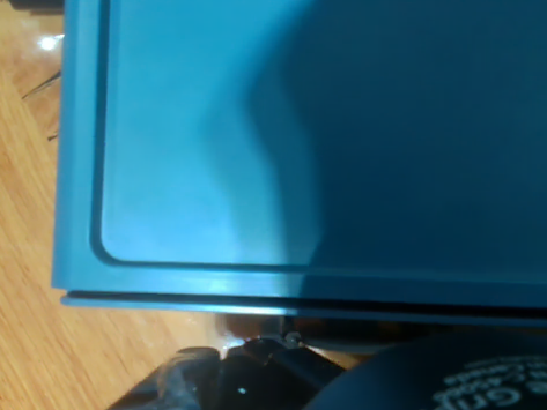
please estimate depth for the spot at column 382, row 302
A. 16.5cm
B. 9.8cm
A. 16.5cm
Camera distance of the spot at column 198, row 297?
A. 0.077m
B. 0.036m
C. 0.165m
C. 0.165m
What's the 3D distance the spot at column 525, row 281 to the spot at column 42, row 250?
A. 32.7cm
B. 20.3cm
B. 20.3cm
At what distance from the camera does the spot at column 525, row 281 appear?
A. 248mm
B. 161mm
B. 161mm
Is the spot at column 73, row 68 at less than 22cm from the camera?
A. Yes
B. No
A. Yes
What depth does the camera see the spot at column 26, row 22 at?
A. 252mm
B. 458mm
A. 252mm
